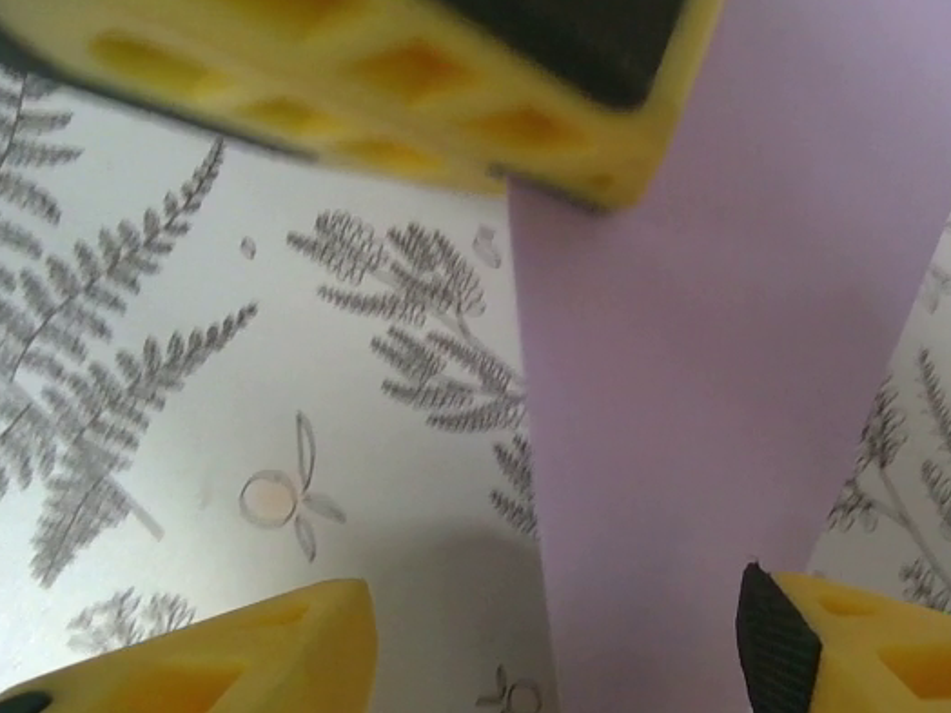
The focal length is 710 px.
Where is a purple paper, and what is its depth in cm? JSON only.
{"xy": [708, 329], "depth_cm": 13.1}
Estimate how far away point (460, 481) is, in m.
0.118
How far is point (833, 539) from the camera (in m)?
0.131
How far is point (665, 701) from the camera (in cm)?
12.0
